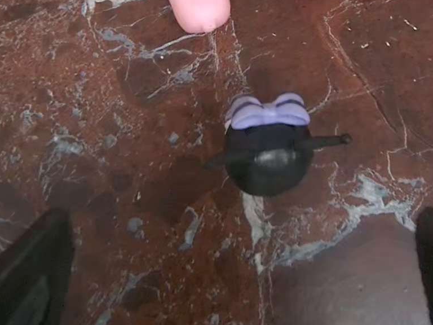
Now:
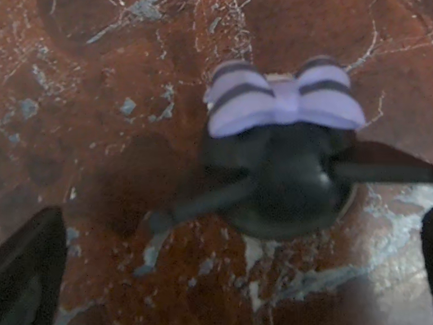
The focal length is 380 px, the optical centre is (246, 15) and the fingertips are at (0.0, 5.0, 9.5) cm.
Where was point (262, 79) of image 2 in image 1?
[257, 100]
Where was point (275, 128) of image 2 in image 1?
[264, 126]
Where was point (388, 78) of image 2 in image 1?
[339, 115]
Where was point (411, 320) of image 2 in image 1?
[364, 276]
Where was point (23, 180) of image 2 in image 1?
[107, 187]
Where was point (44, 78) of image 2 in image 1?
[120, 121]
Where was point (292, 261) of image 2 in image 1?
[282, 238]
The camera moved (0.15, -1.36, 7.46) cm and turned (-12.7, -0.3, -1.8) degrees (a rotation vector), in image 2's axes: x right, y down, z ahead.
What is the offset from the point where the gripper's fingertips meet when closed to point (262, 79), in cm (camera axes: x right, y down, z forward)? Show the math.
Same point in image 1: (257, 100)
Lens distortion: small, but non-square pixels can throw off triangulation
Estimated depth ≈ 7.5 cm
Right of the camera = (x − centre x) × depth ÷ focal length = (262 − 246) × 7.5 ÷ 380 = 0.3 cm
Down from the camera = (y − centre y) × depth ÷ focal length = (79 − 15) × 7.5 ÷ 380 = 1.3 cm
From the fingertips = (right, down, depth) − fingertips = (0.3, 1.3, 7.5) − (0.0, 5.0, 9.5) = (0.3, -3.7, -2.0) cm
Is that point where the fingertips would close? no
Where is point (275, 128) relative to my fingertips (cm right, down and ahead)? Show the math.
Same point in image 1: (264, 126)
Lens distortion: small
Corrected for the turn = (264, 126) rotated by (12.7, 0.3, 1.8) degrees = (263, 39)
Parallax in y = 39 − 128 = -89 px
Pixels from centre = 39 − 15 = 24 px
Depth = (focal length × move down − pixels from centre × move ahead) ÷ parallax = (380 × (-1.36) − 24 × 7.46) ÷ (-89) = (-516.8 − 179.04) ÷ (-89) = -695.84 ÷ (-89) = 7.8 cm
Right of the camera = (x − centre x) × depth ÷ focal length = (275 − 246) × 7.8 ÷ 380 = 0.6 cm
Down from the camera = (y − centre y) × depth ÷ focal length = (128 − 15) × 7.8 ÷ 380 = 2.3 cm
From the fingertips = (right, down, depth) − fingertips = (0.6, 2.3, 7.8) − (0.0, 5.0, 9.5) = (0.6, -2.7, -1.7) cm
Is that point where the fingertips would close? no
